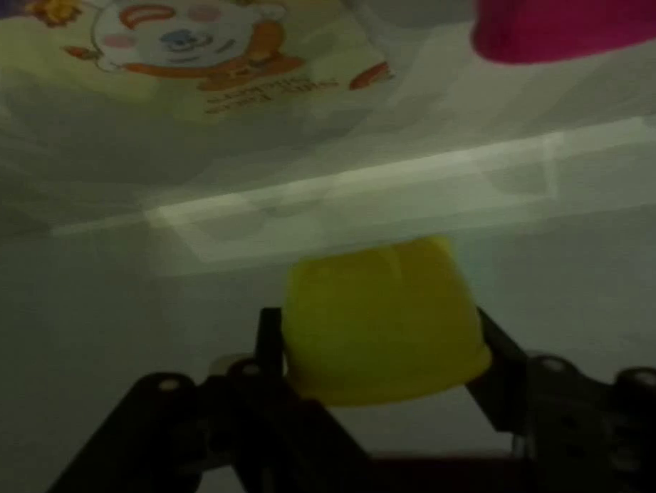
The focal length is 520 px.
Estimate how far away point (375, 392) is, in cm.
12.8
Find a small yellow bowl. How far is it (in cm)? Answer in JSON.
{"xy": [378, 311], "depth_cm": 13.1}
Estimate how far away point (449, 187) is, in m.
0.461
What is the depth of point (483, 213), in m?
0.452
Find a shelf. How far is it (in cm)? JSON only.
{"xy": [33, 154], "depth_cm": 29.7}
